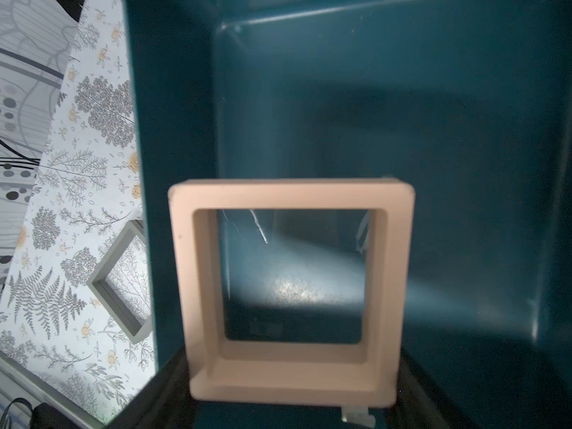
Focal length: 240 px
Relative to the camera, pixel column 155, row 25 sits at a depth of 108 mm.
By my estimate, pixel column 8, row 68 is 376 mm from the camera.
The camera sees pixel column 86, row 58 at a depth of 372 mm.
